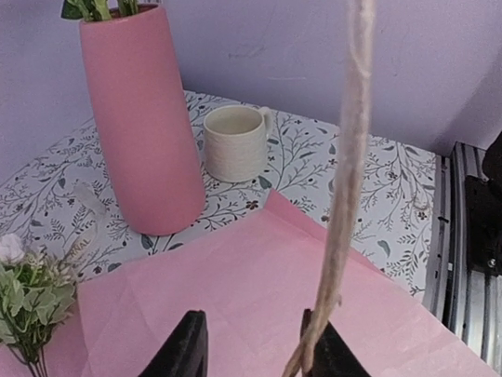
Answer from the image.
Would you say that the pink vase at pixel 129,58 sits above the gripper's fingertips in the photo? yes
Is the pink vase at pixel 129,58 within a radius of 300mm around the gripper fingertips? yes
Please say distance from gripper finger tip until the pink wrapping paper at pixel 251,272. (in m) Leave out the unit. 0.274
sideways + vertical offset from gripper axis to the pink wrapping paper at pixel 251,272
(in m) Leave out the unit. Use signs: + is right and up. (-0.004, -0.181)
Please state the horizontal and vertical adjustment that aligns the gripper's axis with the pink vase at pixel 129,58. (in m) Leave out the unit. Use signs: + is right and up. (-0.113, 0.061)
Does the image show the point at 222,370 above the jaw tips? no
